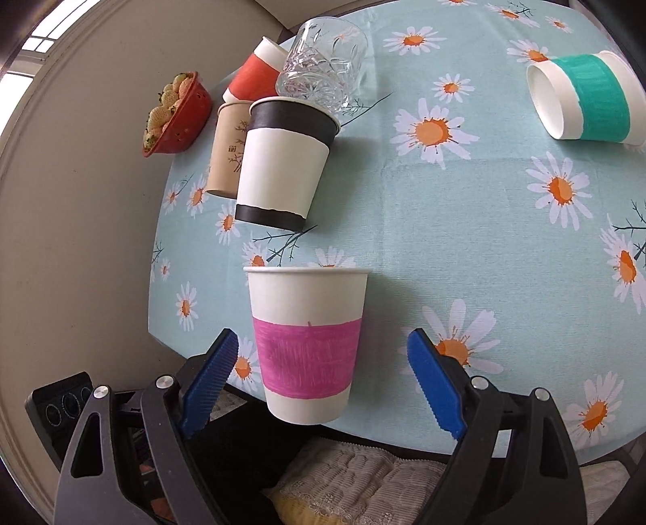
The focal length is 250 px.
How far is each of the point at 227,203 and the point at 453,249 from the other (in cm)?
24.0

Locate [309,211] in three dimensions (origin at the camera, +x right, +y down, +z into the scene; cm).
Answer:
(-0.8, -4.6, 20.1)

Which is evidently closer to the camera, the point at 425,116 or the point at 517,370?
the point at 517,370

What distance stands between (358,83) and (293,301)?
21.0 centimetres

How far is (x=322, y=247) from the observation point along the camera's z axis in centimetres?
19.0

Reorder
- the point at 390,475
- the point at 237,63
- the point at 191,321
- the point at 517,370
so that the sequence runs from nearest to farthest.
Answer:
the point at 517,370 → the point at 191,321 → the point at 390,475 → the point at 237,63

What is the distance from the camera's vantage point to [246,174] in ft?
0.54

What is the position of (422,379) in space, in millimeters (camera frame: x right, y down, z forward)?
(45, 48, 94)

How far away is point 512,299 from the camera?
11.3 cm

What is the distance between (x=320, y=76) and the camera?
5.92 inches

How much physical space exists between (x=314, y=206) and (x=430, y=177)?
95 millimetres

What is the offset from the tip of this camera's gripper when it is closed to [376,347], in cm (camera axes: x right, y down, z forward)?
(3.7, 1.6, 2.8)

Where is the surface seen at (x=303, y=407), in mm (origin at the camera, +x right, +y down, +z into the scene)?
(-9, 77, 122)

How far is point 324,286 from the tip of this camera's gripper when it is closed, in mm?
32

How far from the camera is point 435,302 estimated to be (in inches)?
5.51

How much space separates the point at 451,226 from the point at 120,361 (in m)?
0.81

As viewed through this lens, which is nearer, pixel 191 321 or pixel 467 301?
pixel 467 301

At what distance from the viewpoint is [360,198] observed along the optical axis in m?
0.18

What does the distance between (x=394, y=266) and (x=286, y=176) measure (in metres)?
0.09

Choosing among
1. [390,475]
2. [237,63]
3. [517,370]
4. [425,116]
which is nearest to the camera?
[517,370]

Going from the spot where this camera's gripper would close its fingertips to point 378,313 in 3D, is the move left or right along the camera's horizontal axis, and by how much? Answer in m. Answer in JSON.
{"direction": "right", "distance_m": 0.038}

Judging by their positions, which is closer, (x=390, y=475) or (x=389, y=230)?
(x=389, y=230)

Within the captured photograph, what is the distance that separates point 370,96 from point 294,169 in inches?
4.42

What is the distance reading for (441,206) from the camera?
144 mm

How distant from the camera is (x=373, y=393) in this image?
6.00 inches

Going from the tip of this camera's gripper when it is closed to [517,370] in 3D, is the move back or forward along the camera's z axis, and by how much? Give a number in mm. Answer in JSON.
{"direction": "back", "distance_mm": 25}

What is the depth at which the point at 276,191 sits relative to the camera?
15.8cm
